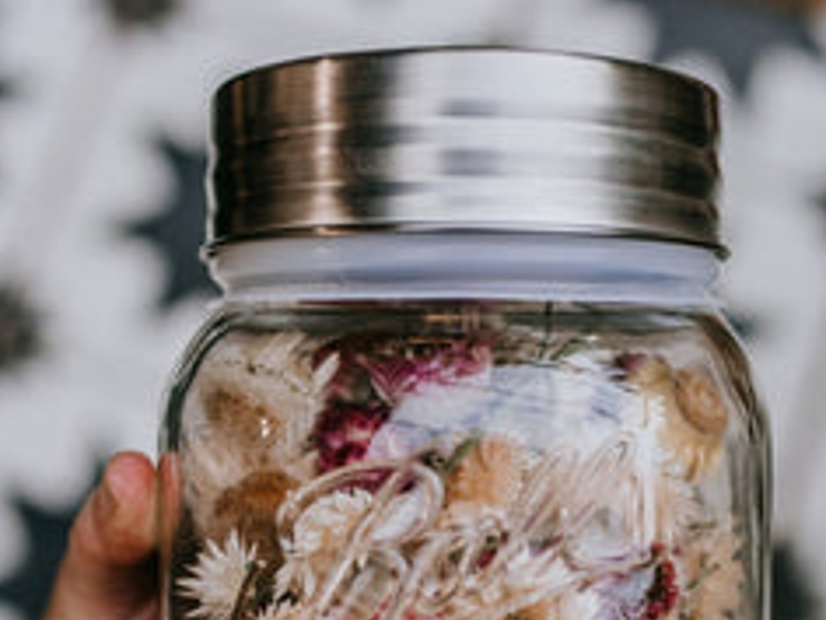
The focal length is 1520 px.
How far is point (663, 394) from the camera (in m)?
0.299
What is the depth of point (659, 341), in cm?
30.7
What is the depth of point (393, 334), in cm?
29.0
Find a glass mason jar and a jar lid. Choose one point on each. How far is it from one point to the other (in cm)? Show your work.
Glass mason jar: pixel (463, 471), depth ≈ 28.1 cm
Jar lid: pixel (463, 148), depth ≈ 28.4 cm
Difference in the image plane ≈ 6.0 cm
Depth difference = 28.4 − 28.1 = 0.3 cm
Distance = √(difference in the image plane² + depth difference²) = √(6.0² + 0.3²) = 6.0 cm
